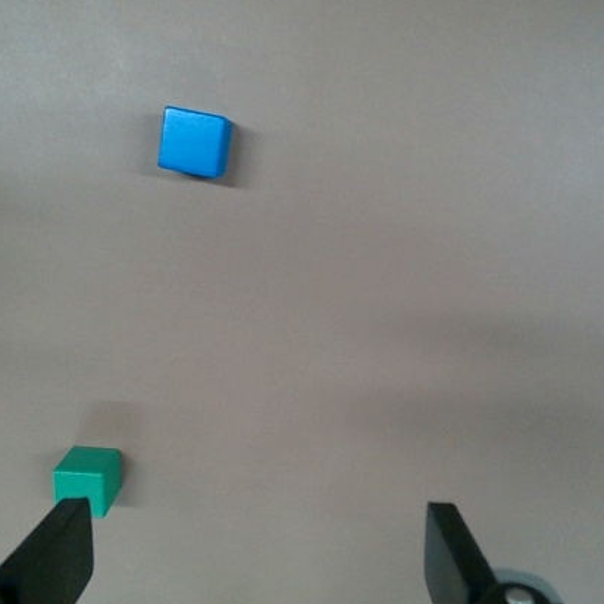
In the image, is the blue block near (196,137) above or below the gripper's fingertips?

Above

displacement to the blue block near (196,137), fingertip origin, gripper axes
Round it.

Left by 7 centimeters, then up by 16 centimeters, then forward by 32 centimeters

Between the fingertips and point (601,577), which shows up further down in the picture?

Point (601,577)

